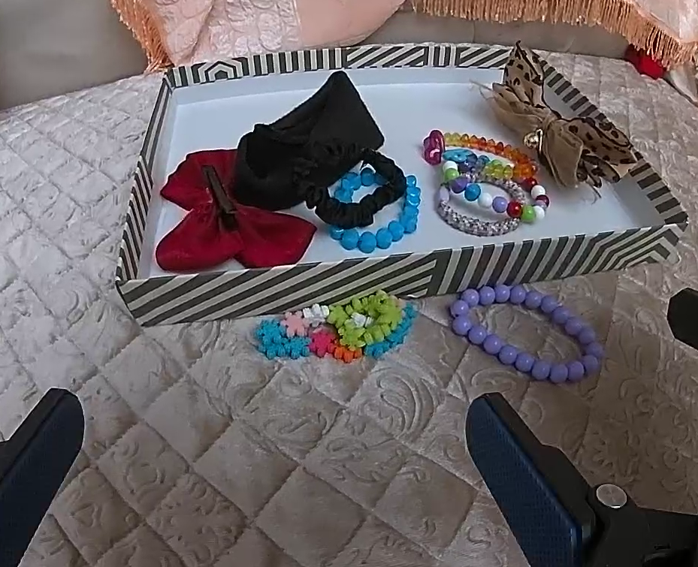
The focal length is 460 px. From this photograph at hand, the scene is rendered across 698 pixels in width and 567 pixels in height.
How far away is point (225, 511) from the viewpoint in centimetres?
15.9

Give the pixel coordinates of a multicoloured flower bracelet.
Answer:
[341, 330]

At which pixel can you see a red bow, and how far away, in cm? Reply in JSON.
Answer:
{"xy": [232, 224], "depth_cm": 23.8}

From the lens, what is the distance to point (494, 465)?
0.324 feet

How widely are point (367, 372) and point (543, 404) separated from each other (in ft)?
0.28

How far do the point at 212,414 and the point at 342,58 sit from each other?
29.3 centimetres

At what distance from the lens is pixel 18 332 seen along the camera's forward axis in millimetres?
208

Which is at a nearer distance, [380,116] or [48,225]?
[48,225]

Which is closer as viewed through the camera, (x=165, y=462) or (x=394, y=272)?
(x=165, y=462)

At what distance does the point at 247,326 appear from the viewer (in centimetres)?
21.9

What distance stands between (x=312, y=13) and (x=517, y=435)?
427 mm

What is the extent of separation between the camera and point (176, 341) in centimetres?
21.0

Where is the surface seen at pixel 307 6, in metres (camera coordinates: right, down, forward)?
(-0.031, -0.268, 0.392)

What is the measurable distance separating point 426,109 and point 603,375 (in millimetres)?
239

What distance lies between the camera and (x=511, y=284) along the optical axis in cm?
23.6

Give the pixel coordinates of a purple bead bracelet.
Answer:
[529, 333]

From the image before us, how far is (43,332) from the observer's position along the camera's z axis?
0.21 m

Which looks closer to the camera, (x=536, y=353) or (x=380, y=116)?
(x=536, y=353)

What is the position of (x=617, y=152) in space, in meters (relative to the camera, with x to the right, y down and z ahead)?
(0.176, -0.081, 0.254)

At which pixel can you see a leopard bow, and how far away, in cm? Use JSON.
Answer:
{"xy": [566, 127], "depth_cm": 27.5}

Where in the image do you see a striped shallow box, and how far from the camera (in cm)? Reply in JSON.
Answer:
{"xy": [352, 286], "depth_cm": 21.1}

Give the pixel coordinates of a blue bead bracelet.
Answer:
(375,224)

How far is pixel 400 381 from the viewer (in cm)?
20.3
